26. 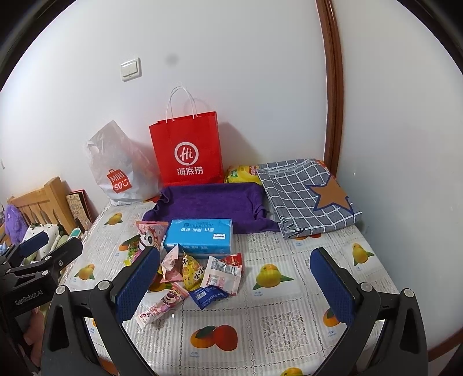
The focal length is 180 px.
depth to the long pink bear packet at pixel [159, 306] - 0.27 m
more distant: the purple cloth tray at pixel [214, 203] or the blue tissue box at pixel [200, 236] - the purple cloth tray
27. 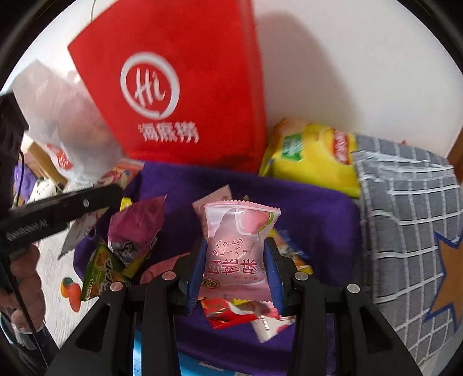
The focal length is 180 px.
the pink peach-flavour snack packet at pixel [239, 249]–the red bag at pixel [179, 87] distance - 0.15 m
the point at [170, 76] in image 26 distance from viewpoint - 0.52 m
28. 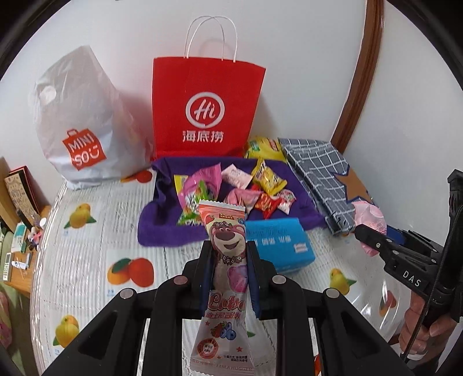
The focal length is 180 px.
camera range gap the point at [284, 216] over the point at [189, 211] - 0.09 m
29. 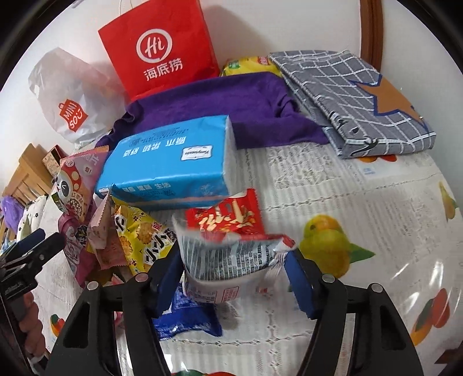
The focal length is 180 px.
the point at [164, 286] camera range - 0.07 m
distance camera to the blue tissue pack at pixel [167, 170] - 0.14 m
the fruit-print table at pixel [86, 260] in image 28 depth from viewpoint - 0.23 m
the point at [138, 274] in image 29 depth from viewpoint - 0.07 m
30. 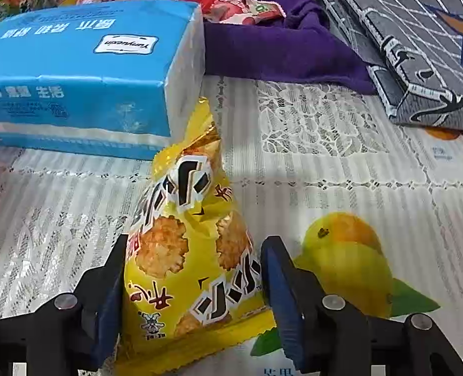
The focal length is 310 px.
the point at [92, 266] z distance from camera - 0.12 m
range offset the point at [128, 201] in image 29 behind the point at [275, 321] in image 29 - 0.06 m
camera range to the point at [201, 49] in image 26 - 0.48 m
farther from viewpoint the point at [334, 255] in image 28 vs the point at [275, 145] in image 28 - the point at [275, 145] in image 28
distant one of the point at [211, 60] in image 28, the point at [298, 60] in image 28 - the point at [298, 60] in image 28
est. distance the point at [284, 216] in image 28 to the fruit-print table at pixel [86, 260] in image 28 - 0.40 m
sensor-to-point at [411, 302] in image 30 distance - 0.12 m
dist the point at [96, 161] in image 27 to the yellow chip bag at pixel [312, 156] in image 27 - 0.36 m
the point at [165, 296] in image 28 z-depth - 0.06 m
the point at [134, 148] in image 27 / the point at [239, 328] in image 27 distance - 0.29 m
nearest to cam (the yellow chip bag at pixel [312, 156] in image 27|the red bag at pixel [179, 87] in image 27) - the red bag
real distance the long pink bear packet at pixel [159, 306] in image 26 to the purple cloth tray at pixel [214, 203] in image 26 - 0.38 m
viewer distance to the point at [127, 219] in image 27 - 0.17 m
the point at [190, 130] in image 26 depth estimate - 0.53 m
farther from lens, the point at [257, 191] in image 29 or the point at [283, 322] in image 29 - the point at [257, 191] in image 29
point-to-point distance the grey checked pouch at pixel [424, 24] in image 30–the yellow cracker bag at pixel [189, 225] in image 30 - 0.33 m
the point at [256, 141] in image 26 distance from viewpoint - 0.69 m
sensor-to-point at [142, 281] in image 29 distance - 0.07 m
